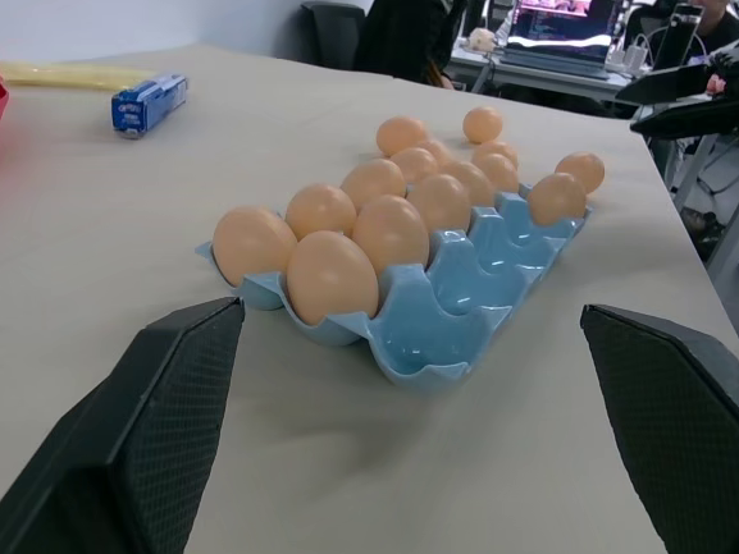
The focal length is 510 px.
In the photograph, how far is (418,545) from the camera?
0.15 metres

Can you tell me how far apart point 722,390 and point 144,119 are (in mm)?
457

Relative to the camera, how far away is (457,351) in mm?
211

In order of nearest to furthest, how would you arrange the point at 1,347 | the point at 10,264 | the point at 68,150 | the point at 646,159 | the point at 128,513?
the point at 128,513, the point at 1,347, the point at 10,264, the point at 68,150, the point at 646,159

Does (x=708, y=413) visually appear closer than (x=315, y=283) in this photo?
Yes

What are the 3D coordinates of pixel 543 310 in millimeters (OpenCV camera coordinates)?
(97, 19, 280)

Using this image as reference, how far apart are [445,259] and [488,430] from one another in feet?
0.27

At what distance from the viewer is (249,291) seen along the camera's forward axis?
21.8 cm

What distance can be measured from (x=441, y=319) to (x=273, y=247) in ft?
0.26

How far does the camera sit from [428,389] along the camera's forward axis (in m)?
0.21

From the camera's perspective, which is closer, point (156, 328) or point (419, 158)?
point (156, 328)

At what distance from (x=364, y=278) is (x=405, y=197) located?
0.331 ft

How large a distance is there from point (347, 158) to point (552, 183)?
189mm

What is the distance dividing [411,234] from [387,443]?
0.09 m

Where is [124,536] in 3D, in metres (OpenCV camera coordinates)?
(-0.030, 0.032, 0.061)

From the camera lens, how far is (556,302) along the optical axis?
28.8 centimetres

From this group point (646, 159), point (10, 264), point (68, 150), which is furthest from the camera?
point (646, 159)

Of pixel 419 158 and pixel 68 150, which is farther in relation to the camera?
pixel 68 150

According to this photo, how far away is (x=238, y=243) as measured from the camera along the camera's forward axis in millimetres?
217

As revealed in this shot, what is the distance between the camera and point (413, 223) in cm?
23.4

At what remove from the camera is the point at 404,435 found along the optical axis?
187 mm

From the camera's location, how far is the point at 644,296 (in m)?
0.30

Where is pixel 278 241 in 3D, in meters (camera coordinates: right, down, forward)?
(-0.039, -0.016, 0.220)
